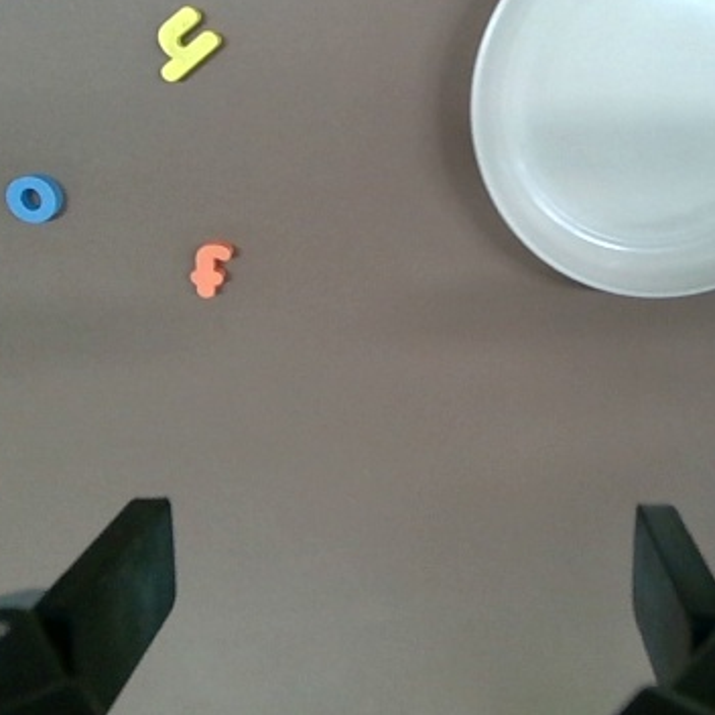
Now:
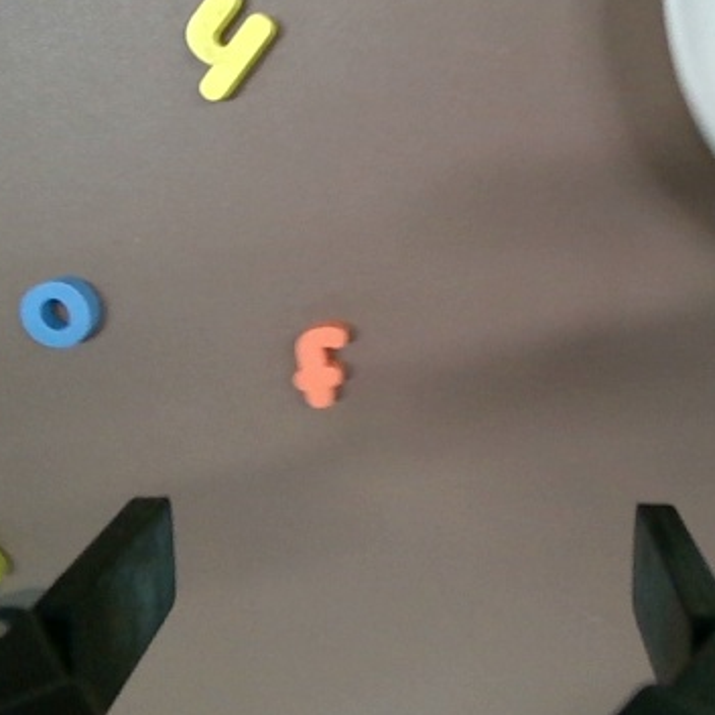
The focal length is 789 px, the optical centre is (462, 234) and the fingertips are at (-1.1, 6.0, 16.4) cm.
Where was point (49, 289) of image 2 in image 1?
[29, 181]
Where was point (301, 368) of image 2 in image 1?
[197, 268]
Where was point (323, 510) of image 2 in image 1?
[195, 365]
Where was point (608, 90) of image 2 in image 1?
[433, 134]
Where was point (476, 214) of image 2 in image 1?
[333, 193]
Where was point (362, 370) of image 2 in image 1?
[237, 278]
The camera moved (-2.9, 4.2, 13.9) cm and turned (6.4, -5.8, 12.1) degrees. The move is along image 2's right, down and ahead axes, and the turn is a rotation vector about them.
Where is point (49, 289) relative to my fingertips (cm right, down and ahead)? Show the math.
Match in image 1: (29, 181)
Lens distortion: small
Corrected for the turn = (29, 181) rotated by (-6.4, 5.8, -12.1) degrees = (133, 349)
Disparity in x = 133 − 49 = 84 px
Pixels from centre = 133 − 462 = -329 px
Depth = (focal length × move right − pixels from centre × move ahead) ÷ disparity = (789 × (-2.9) − (-329) × 13.9) ÷ 84 = (-2288.1 − (-4573.1)) ÷ 84 = 2285 ÷ 84 = 27.2 cm
Right of the camera = (x − centre x) × depth ÷ focal length = (49 − 462) × 27.2 ÷ 789 = -14.2 cm
Down from the camera = (y − centre y) × depth ÷ focal length = (289 − 234) × 27.2 ÷ 789 = 1.9 cm
From the fingertips = (right, down, depth) − fingertips = (-14.2, 1.9, 27.2) − (-1.1, 6.0, 16.4) = (-13.1, -4.1, 10.8) cm
Is that point where the fingertips would close? no
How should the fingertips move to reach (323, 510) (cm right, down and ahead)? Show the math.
Match in image 1: (195, 365)
Lens distortion: small
Corrected for the turn = (195, 365) rotated by (-6.4, 5.8, -12.1) degrees = (317, 498)
Disparity in y = 498 − 510 = -12 px
Pixels from centre = 498 − 234 = 264 px
Depth = (focal length × move down − pixels from centre × move ahead) ÷ disparity = (789 × 4.2 − 264 × 13.9) ÷ (-12) = (3313.8 − 3669.6) ÷ (-12) = -355.8 ÷ (-12) = 29.7 cm
Right of the camera = (x − centre x) × depth ÷ focal length = (323 − 462) × 29.7 ÷ 789 = -5.2 cm
Down from the camera = (y − centre y) × depth ÷ focal length = (510 − 234) × 29.7 ÷ 789 = 10.4 cm
From the fingertips = (right, down, depth) − fingertips = (-5.2, 10.4, 29.7) − (-1.1, 6.0, 16.4) = (-4.1, 4.4, 13.3) cm
Is that point where the fingertips would close? no
